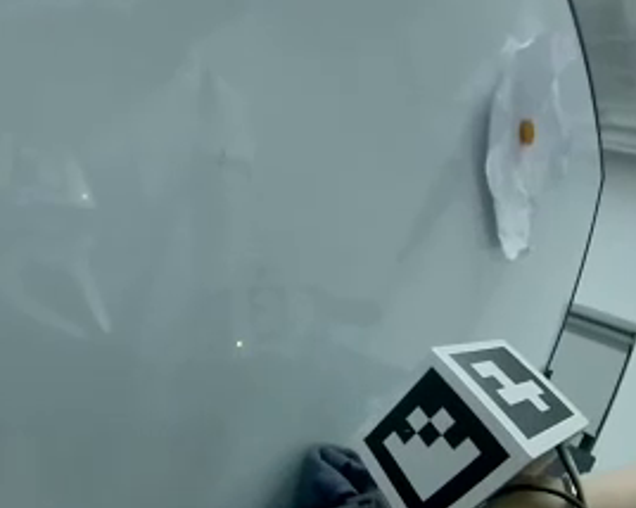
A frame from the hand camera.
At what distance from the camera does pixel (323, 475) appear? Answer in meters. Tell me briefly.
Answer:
Pixel (323, 475) sits about 0.226 m away.
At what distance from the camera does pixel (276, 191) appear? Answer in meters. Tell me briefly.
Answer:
Pixel (276, 191) sits about 0.196 m away.
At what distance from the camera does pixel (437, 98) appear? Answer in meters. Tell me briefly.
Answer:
Pixel (437, 98) sits about 0.296 m away.
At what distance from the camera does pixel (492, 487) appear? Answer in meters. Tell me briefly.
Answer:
Pixel (492, 487) sits about 0.128 m away.
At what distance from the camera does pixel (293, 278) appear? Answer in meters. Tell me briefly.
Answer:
Pixel (293, 278) sits about 0.212 m away.
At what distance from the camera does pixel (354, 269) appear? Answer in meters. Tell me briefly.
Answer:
Pixel (354, 269) sits about 0.249 m away.
